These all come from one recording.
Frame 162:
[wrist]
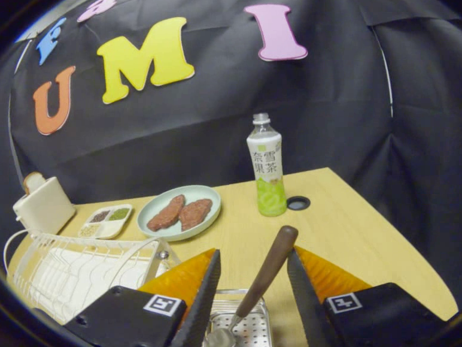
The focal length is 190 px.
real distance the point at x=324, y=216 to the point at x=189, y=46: 65 centimetres
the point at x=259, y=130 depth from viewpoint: 30 centimetres
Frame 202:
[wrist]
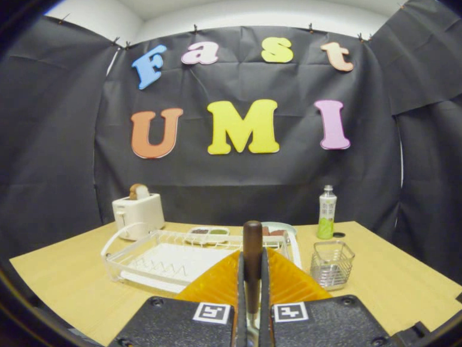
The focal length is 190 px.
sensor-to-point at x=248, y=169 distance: 90 centimetres
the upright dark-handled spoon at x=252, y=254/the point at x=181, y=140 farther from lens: The point at x=181, y=140
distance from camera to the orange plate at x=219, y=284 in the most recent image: 9 centimetres
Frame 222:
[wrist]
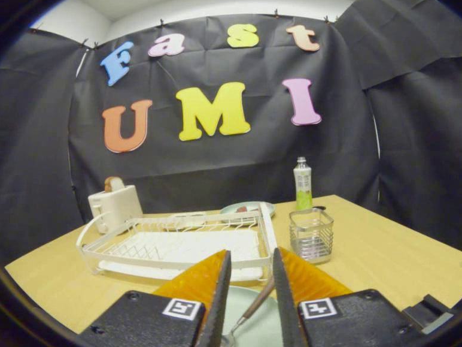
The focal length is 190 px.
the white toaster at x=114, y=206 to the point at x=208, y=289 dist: 62 centimetres
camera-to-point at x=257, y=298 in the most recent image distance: 19 centimetres
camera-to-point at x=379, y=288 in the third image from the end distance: 6 centimetres
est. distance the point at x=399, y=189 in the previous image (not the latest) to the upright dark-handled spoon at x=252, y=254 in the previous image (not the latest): 110 centimetres
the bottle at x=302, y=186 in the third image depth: 60 centimetres
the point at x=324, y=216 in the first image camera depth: 32 centimetres
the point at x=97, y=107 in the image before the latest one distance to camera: 92 centimetres
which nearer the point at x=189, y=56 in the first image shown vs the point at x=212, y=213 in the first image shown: The point at x=212, y=213 in the first image shown
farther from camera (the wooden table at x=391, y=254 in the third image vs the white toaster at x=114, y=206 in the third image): The white toaster
